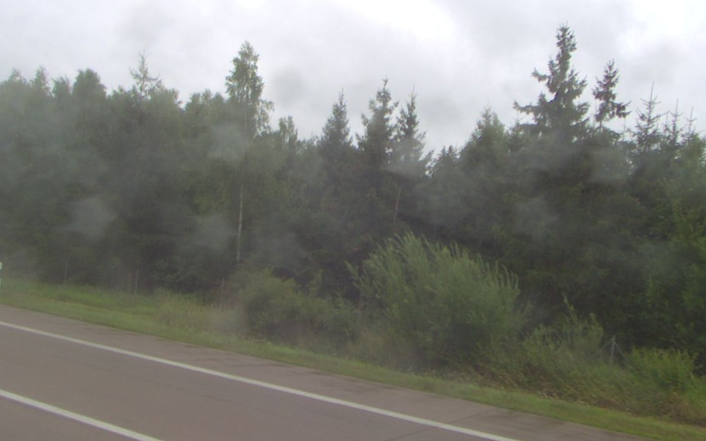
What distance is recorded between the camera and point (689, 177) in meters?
23.0

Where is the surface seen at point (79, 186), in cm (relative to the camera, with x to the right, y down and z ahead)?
(-1570, -184, 3819)

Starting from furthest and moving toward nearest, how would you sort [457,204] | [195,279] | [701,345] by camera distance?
[457,204] → [195,279] → [701,345]

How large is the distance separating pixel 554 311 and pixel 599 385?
21.6 ft

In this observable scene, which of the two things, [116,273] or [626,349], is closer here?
[626,349]

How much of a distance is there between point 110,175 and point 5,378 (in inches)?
1179

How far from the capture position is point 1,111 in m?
45.3

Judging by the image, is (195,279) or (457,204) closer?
(195,279)

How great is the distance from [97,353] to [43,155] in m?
34.4

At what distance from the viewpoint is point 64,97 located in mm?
47473

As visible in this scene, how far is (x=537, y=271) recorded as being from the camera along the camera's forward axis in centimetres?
2292

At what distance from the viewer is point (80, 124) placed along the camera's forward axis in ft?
158

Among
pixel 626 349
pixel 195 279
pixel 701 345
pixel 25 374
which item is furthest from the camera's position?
pixel 195 279

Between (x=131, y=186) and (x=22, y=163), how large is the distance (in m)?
10.9

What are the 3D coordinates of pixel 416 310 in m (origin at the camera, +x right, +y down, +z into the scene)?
(1.72, 2.41, 18.56)

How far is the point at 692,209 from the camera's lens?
70.3 ft

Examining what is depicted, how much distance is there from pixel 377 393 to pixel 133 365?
3.80m

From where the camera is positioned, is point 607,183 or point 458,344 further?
point 607,183

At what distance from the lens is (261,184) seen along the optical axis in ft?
113

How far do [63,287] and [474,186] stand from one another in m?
23.3

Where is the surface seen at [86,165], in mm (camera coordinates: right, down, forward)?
(-15678, -3117, 39333)

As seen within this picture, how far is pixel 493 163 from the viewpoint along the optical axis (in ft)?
133

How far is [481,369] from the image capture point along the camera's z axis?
18.7m
